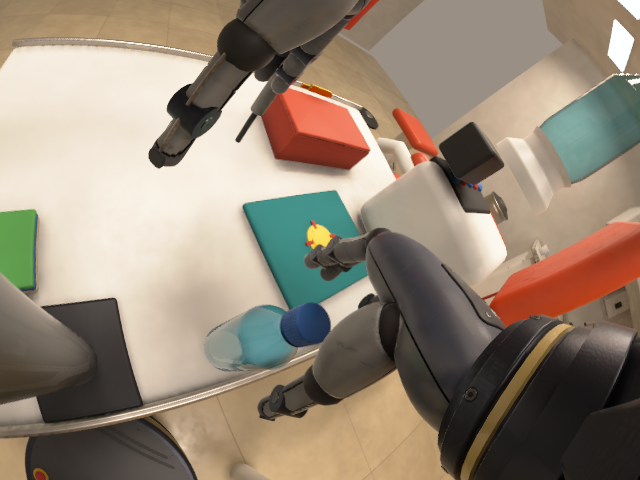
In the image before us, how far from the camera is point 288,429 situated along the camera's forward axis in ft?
3.251

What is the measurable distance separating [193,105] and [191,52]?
1.836ft

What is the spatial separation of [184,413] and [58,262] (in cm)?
87.1

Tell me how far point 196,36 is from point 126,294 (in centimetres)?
250.4

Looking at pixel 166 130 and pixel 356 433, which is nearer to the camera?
pixel 166 130

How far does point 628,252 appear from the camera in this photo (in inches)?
16.26

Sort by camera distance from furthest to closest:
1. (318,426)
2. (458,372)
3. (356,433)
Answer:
(356,433) > (318,426) > (458,372)

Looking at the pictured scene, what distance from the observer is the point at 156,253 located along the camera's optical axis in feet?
0.948

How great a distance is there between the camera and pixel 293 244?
1.356 ft

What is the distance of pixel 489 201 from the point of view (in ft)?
8.727

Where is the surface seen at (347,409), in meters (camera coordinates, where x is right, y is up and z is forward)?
(0.140, -0.860, 1.209)

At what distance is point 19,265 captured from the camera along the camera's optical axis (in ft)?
0.509

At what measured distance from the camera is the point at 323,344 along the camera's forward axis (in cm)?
10.8

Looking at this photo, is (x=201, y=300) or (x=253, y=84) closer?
(x=201, y=300)

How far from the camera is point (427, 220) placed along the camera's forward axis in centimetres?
44.2

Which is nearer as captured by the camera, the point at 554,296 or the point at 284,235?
the point at 284,235

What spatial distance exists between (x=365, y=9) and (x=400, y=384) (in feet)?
5.850

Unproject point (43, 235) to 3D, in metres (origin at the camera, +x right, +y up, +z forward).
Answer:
(-0.313, 0.005, 0.199)

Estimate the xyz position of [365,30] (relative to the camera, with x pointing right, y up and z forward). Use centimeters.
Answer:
(97.8, 450.2, 465.9)

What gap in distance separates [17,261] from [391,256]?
33.8cm

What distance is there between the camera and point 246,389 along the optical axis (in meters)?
0.978

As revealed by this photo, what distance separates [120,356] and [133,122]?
0.333 m

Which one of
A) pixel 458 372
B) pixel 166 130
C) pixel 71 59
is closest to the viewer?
pixel 458 372
